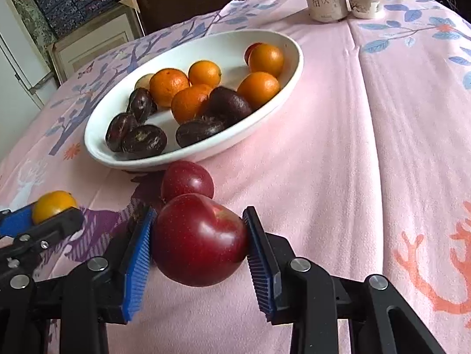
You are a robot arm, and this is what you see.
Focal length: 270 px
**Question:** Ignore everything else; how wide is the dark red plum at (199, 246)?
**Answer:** 3.9 cm

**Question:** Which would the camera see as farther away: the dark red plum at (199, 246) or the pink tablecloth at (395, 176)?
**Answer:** The pink tablecloth

